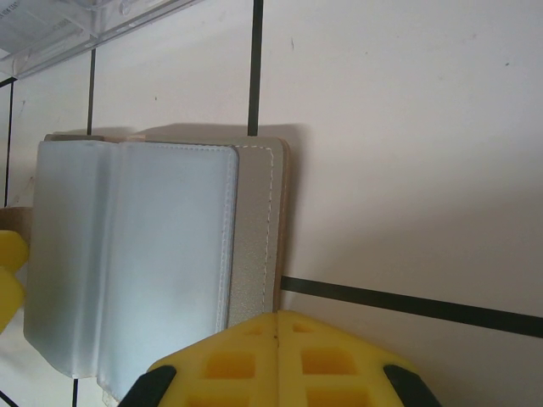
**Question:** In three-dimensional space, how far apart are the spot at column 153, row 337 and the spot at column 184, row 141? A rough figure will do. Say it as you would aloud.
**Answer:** seven centimetres

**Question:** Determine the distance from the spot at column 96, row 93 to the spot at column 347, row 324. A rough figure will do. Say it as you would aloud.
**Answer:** fifteen centimetres

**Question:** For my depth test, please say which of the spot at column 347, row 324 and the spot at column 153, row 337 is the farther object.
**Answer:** the spot at column 153, row 337

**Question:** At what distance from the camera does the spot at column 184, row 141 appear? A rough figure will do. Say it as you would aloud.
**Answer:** eleven centimetres

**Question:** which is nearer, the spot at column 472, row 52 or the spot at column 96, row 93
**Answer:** the spot at column 472, row 52

